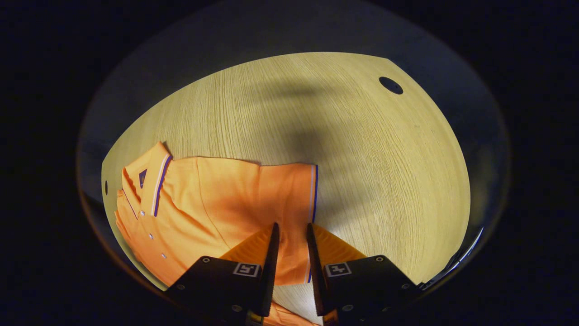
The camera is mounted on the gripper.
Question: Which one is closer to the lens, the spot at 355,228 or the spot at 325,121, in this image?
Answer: Pretty sure it's the spot at 355,228.

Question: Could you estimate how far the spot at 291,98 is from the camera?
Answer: About 17.3 cm.

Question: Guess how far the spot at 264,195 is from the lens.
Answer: Depth: 14.6 cm.

